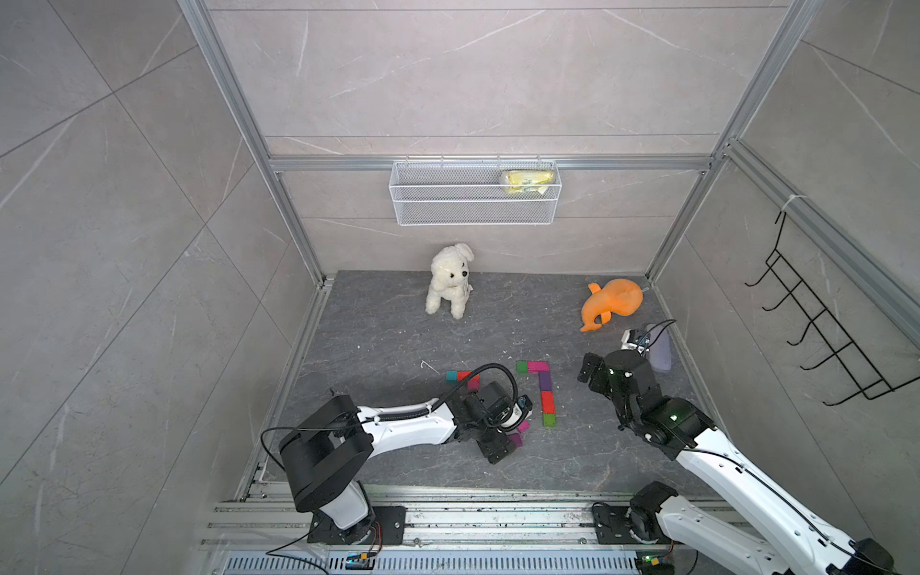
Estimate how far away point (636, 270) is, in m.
1.276
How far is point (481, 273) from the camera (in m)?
1.245
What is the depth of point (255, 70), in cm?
78.3
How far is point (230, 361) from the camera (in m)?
0.823
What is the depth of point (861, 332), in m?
0.617
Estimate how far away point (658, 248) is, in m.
1.183
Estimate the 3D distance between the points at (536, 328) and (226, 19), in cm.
103.9
